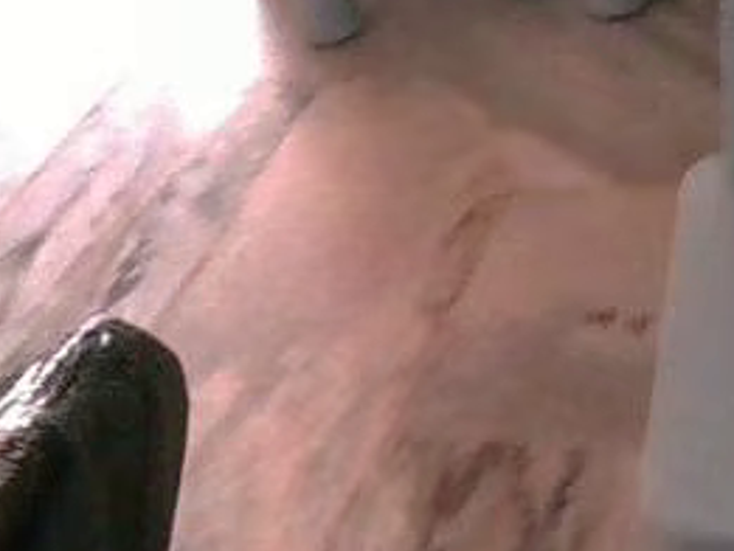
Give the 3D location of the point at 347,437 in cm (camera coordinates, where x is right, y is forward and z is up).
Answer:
(-1.6, 103.9, -14.6)

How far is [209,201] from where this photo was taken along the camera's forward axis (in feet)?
4.311

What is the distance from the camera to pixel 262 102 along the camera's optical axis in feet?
4.635

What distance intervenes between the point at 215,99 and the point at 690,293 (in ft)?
2.896

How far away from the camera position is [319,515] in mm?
993

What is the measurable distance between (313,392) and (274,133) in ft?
1.313

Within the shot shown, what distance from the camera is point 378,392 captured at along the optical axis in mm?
1063

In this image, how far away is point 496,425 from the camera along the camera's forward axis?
3.291 feet

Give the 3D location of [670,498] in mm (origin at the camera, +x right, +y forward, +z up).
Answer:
(161, 588, -117)

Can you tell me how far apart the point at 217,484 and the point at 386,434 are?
0.161 metres

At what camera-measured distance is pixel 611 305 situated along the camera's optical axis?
105.7 centimetres

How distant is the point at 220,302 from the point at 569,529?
1.516 ft

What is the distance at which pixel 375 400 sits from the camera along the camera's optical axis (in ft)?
3.476

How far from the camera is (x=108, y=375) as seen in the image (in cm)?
8.6

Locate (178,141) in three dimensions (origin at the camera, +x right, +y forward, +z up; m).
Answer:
(-0.225, 1.403, 0.165)

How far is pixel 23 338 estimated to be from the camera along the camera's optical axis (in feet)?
4.087
